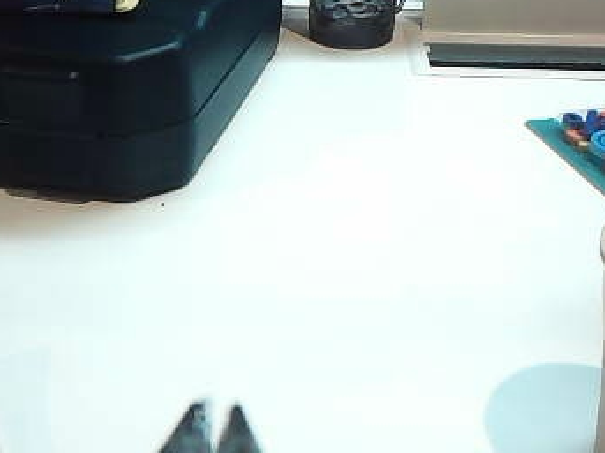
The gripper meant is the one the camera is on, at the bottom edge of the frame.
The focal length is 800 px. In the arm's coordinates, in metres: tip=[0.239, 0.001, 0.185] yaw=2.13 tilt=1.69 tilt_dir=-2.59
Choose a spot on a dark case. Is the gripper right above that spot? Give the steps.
Dark case: pixel (30, 80)
Where the gripper would land: below the picture
Offset right in the picture: about -0.130 m
Offset up in the picture: about 0.320 m
Picture right, in the arm's axes = (cos(yaw), sin(yaw)) = (cos(2.13), sin(2.13)) = (-0.531, 0.848)
Picture up, in the arm's axes = (-sin(yaw), cos(yaw)) = (-0.848, -0.531)
Move = offset right * picture right + offset up * picture up = -0.130 * (-0.531, 0.848) + 0.320 * (-0.848, -0.531) = (-0.202, -0.280) m
Target = tip + move = (0.239, 0.001) + (-0.202, -0.280) = (0.037, -0.279) m
Distance to move = sqrt((-0.202)^2 + (-0.280)^2) = 0.345 m
Lined up (within 0.02 m)? 0.345 >= 0.02, so no
